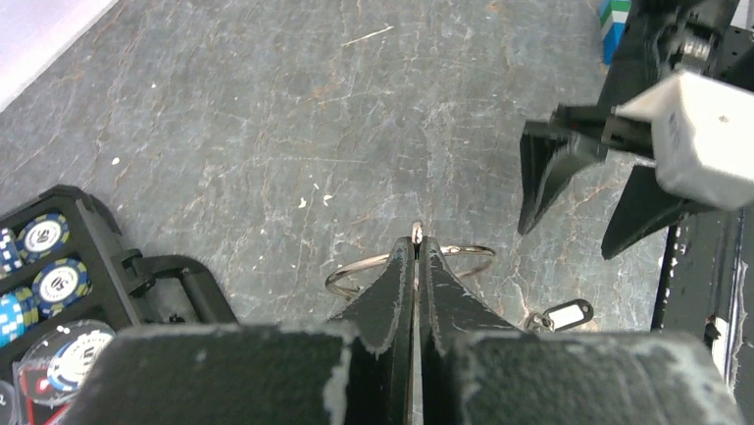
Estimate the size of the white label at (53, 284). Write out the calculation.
True span ≈ 2.8 cm
Opposite edges: (40, 284), (77, 284)
Span in the image = 77 − 40 = 37 px
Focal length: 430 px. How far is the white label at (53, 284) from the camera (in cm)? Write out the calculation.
Distance from the camera = focal length × true span ÷ span in the image = 430 × 2.8 ÷ 37 = 32.5 cm
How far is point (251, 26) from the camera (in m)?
0.518
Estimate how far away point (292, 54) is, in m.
0.503
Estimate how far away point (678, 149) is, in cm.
18.1
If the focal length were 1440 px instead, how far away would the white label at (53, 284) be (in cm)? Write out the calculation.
Distance from the camera = focal length × true span ÷ span in the image = 1440 × 2.8 ÷ 37 = 109.0 cm
